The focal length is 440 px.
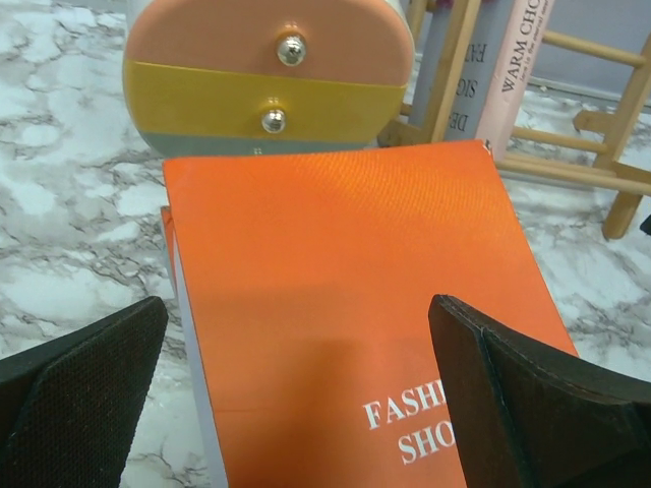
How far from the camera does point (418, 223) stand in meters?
0.215

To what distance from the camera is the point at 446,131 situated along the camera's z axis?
44.1 cm

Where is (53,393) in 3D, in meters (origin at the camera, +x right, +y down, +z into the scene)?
(-0.053, 0.029, 0.083)

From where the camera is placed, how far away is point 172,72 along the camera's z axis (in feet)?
1.037

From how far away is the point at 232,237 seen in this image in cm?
17.7

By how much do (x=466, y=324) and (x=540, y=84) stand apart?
0.730 metres

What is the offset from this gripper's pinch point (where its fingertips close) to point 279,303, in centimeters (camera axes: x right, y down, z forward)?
(-0.9, 0.3, 2.5)

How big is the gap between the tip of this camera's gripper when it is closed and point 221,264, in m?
0.040

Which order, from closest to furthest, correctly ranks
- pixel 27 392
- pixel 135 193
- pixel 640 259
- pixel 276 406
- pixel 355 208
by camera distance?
pixel 27 392
pixel 276 406
pixel 355 208
pixel 135 193
pixel 640 259

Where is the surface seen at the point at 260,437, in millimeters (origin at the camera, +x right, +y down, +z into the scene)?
(-23, 68, 153)

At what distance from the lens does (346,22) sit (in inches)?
11.89

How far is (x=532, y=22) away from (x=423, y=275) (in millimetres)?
295

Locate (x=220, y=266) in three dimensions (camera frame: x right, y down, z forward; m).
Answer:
(-0.041, 0.009, 0.170)

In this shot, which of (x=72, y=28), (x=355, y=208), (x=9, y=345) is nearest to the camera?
(x=355, y=208)

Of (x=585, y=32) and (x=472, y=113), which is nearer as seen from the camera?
(x=472, y=113)

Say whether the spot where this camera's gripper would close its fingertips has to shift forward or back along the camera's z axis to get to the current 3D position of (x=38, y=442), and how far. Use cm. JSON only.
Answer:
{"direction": "back", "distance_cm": 7.0}

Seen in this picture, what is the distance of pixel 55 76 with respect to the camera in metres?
0.472

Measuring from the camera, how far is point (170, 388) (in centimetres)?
39.2

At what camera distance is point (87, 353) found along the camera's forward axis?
0.097 meters

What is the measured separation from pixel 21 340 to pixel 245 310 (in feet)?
1.033

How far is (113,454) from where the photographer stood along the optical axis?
108mm

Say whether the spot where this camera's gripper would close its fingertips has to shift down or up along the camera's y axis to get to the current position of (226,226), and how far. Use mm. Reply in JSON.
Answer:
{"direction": "up", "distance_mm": 28}

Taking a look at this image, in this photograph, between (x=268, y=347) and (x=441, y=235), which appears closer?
(x=268, y=347)

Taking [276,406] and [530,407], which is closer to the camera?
[530,407]

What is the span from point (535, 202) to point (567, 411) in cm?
60.3

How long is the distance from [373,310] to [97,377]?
0.115 m

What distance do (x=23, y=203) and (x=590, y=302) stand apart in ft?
2.179
